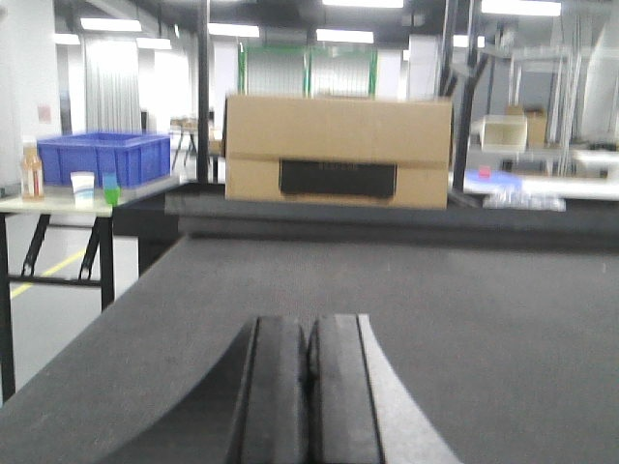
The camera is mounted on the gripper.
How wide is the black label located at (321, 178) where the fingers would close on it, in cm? 6.6 centimeters
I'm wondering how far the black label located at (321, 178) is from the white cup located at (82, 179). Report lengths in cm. 82.5 centimeters
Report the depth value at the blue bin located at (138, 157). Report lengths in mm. 1599 millimeters
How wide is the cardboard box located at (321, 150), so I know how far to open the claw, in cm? 21.4 centimeters
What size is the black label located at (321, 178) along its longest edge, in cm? 23.9 centimeters
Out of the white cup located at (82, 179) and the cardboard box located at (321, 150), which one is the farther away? The white cup
